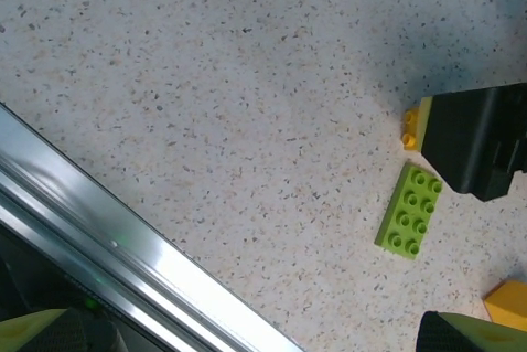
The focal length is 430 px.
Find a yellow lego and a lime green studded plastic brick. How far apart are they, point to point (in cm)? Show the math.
Yellow lego: pixel (525, 308), depth ≈ 31.6 cm
Lime green studded plastic brick: pixel (412, 204), depth ≈ 31.0 cm
Difference in the image plane ≈ 11.7 cm
Depth difference = 31.6 − 31.0 = 0.6 cm
Straight-line distance = √(difference in the image plane² + depth difference²) = √(11.7² + 0.6²) = 11.7 cm
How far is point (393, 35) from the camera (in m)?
0.312
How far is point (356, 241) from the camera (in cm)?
31.1
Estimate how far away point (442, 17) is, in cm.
32.3
